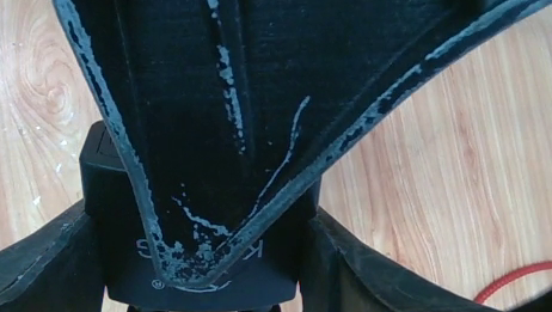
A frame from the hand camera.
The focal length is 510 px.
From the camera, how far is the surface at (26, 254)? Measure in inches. 3.8
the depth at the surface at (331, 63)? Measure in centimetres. 7.4
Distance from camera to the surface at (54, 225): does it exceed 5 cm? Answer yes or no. yes
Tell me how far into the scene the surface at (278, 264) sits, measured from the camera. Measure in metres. 0.130
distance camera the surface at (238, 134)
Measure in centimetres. 8.0
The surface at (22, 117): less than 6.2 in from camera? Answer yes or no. no
